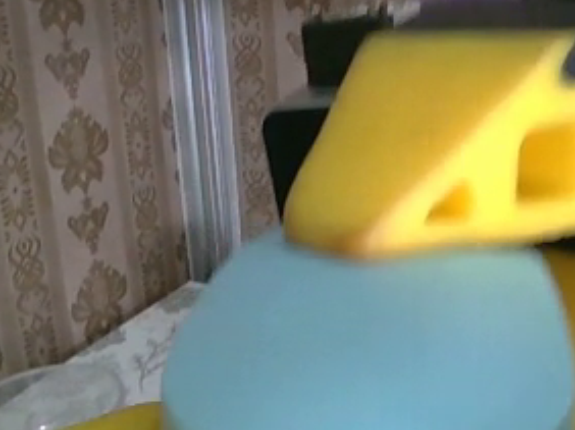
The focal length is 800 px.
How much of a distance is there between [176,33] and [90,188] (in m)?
0.17

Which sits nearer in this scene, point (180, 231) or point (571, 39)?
point (571, 39)

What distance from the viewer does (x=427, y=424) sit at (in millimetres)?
68

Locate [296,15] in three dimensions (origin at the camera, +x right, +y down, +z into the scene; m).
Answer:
(0.009, -0.185, 0.726)

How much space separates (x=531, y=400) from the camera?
0.230 feet

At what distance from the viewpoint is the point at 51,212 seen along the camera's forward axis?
2.197 ft

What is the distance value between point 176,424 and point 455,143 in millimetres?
42

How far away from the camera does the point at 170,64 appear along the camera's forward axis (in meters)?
0.77

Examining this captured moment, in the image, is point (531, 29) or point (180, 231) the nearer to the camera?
point (531, 29)

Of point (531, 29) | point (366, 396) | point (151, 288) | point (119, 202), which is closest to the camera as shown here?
point (366, 396)

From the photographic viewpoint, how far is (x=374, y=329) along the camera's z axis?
0.08m

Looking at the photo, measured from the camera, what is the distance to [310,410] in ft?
0.23

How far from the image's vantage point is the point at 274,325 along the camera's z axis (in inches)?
3.20

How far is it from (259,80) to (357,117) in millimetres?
676

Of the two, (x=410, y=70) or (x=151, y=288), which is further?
(x=151, y=288)

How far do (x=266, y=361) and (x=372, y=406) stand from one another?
0.038 feet

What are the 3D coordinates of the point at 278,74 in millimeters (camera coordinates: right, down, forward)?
(-8, -134, 755)

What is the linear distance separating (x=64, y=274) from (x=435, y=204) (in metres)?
0.63

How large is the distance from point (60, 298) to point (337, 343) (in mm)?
644

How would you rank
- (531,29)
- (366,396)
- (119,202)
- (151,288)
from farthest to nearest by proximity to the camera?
(151,288) > (119,202) > (531,29) > (366,396)

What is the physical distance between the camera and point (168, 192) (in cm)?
79.6

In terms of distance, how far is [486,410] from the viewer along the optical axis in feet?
0.23

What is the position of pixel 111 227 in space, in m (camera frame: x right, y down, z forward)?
(-0.154, 0.009, 0.734)
